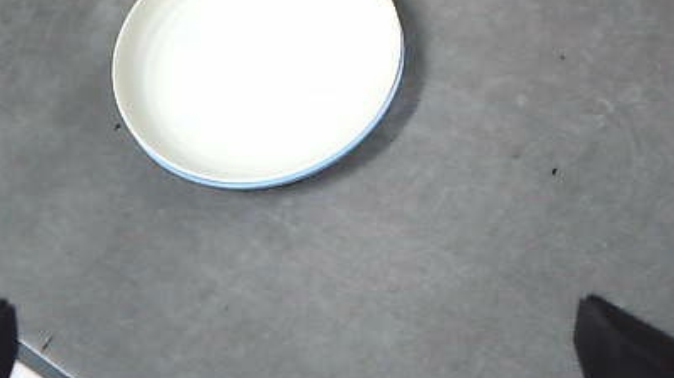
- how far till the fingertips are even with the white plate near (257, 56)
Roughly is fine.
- Depth-wise, along the approach, the white plate near (257, 56) lies in front of the fingers by 43 cm.
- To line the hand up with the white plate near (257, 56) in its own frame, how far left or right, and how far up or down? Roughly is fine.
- To line the gripper up with the white plate near (257, 56) in its own frame, it should move 3 cm to the left and 7 cm down.
